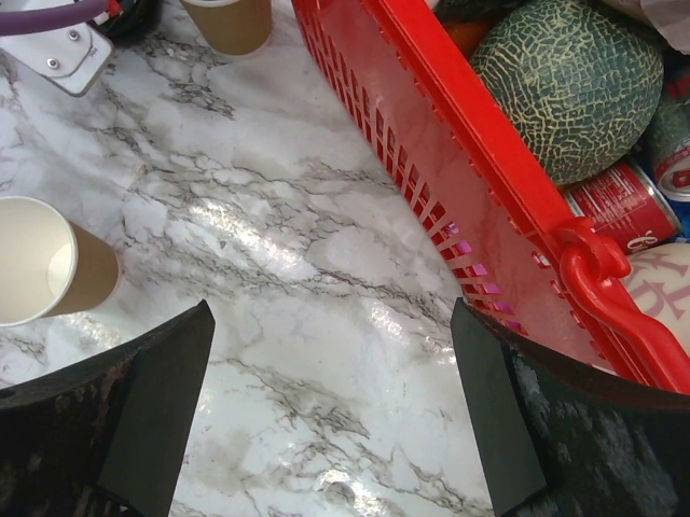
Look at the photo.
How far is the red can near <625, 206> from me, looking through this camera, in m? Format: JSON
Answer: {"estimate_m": 0.282}
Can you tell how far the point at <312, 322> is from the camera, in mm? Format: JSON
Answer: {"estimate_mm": 369}
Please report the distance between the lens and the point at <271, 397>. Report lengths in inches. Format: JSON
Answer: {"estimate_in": 14.1}
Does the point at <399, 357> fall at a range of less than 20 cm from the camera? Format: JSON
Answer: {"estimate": false}
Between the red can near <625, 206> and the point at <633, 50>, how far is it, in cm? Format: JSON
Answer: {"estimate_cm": 9.9}
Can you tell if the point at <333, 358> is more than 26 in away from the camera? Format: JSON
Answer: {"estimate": false}
